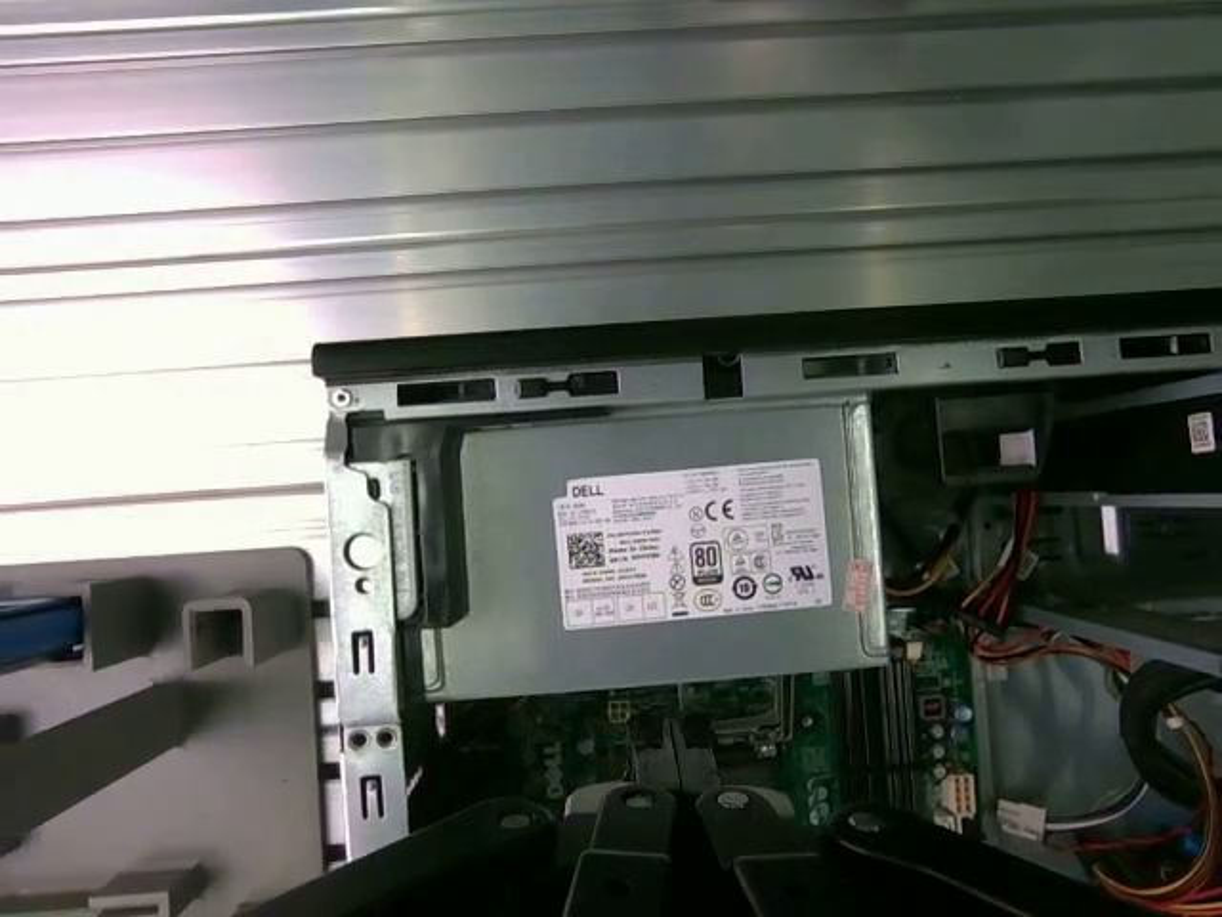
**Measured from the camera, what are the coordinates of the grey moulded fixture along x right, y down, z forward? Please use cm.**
(-19.9, 14.3, 35.7)

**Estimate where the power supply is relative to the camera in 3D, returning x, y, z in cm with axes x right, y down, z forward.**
(1.1, 2.5, 21.5)

